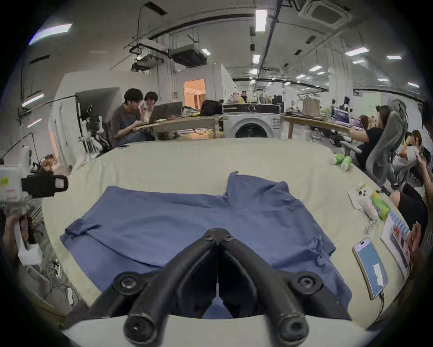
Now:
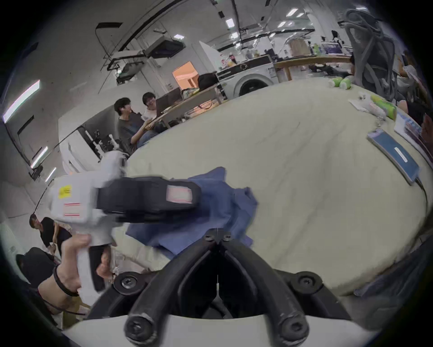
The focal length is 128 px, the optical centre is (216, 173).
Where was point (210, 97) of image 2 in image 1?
[207, 125]
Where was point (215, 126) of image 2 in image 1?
[200, 171]
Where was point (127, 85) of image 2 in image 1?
[139, 75]
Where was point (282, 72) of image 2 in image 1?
[285, 125]
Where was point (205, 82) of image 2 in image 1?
[208, 108]
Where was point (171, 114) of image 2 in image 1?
[163, 127]
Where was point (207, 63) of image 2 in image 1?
[218, 87]
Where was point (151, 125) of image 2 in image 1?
[140, 129]
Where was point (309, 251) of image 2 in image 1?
out of view
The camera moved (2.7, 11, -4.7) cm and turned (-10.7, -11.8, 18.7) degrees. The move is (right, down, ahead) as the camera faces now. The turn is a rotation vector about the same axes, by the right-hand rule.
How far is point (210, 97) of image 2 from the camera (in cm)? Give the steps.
In image 1: (207, 125)
Lens distortion: too large to triangulate
Depth by eye ~ 121.6 cm
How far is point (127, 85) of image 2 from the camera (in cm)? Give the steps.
In image 1: (139, 75)
Lens distortion: too large to triangulate
Depth by eye ~ 385.5 cm
